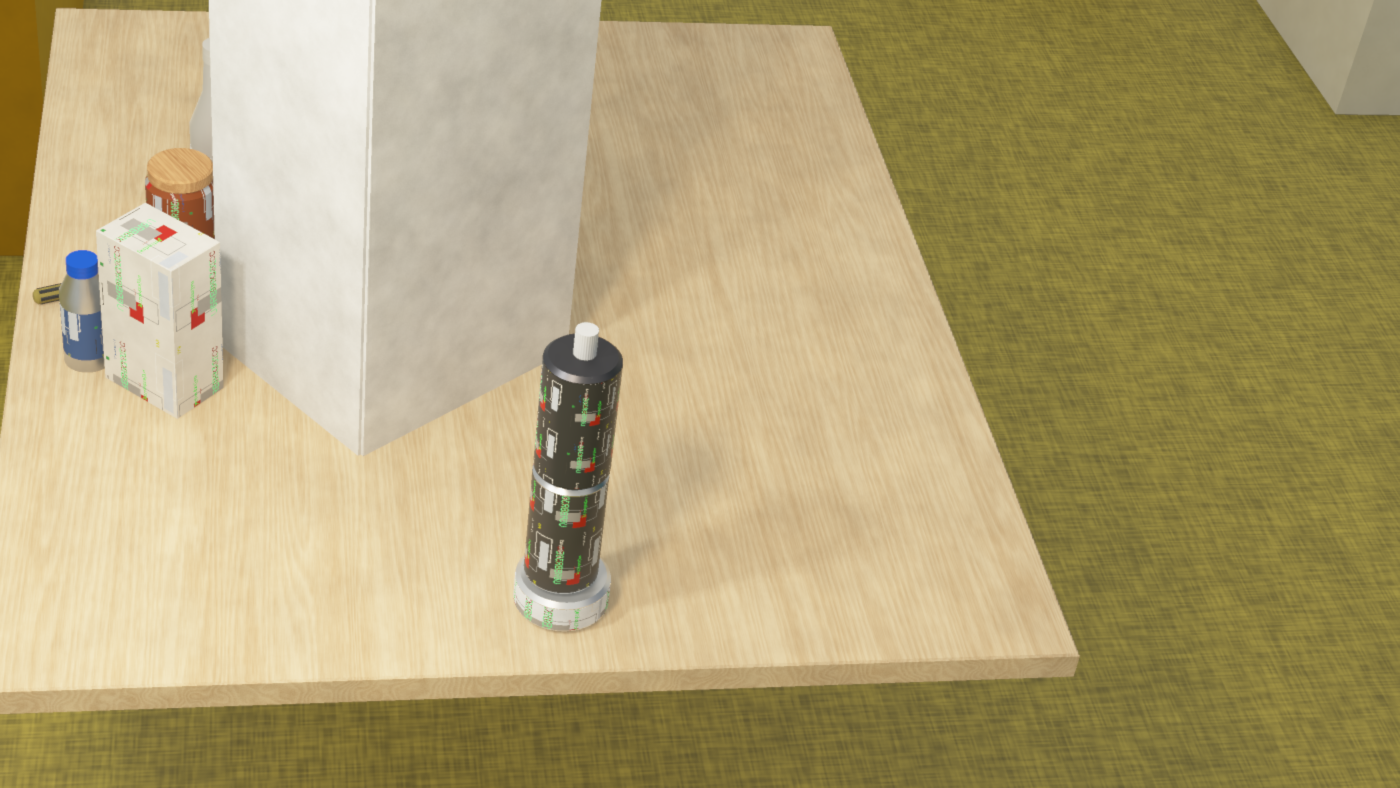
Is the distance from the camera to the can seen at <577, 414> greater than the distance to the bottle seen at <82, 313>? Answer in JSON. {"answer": false}
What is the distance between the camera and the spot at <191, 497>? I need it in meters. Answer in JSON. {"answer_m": 2.05}
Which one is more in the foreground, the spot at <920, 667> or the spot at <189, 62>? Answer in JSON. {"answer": "spot at <920, 667>"}
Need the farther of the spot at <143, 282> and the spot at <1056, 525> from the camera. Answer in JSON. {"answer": "spot at <1056, 525>"}
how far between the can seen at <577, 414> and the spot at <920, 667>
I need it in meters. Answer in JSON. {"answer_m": 0.41}
